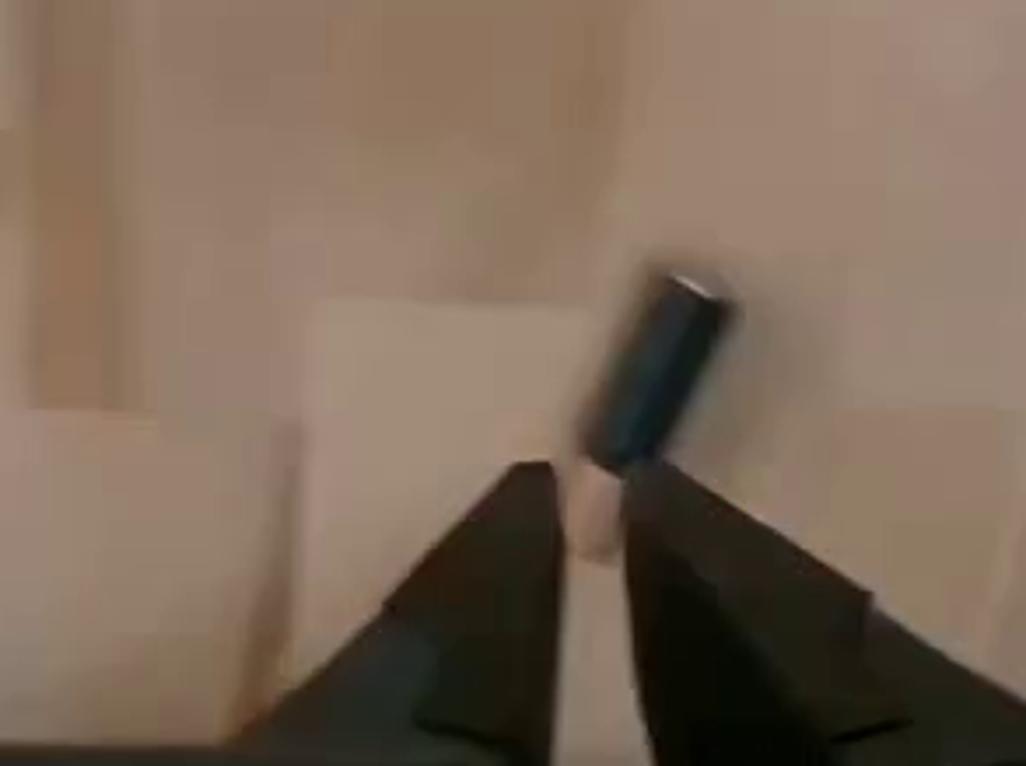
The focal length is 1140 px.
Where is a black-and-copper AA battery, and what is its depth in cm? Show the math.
Position in the image: (684, 313)
Edge pixels: (595, 395), (675, 432)
Apparent span = sqrt((675 - 595)**2 + (432 - 395)**2) = 88 px
True span ~ 1.4 cm
Distance from the camera = focal length * true span / apparent span = 1140 * 1.4 / 88 = 18.1 cm
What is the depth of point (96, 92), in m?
0.164
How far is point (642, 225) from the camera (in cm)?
18.2
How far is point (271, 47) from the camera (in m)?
0.165
